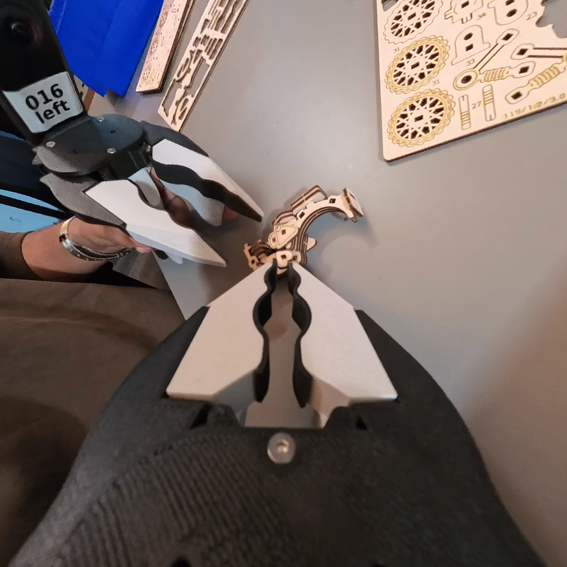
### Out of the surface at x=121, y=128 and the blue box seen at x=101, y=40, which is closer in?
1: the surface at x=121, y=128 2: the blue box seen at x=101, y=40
1

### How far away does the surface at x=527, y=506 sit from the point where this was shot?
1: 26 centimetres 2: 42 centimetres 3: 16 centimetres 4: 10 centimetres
4

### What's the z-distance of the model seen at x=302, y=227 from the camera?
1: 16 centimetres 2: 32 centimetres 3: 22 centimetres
1

